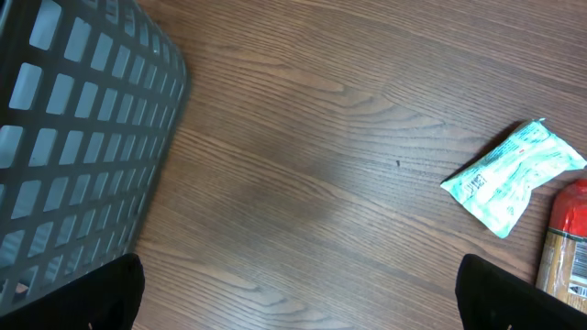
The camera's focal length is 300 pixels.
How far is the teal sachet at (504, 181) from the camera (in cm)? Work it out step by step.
Actual span ~ 12.0 cm
Edges: (469, 212), (556, 137)
Span in the image = sqrt((556 - 469)**2 + (212 - 137)**2) = 115 px
Distance from the camera = focal length * actual span / span in the image = 300 * 12.0 / 115 = 31.3 cm
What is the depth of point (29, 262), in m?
0.22
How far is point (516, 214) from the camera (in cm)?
33.5
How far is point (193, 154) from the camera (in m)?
0.40
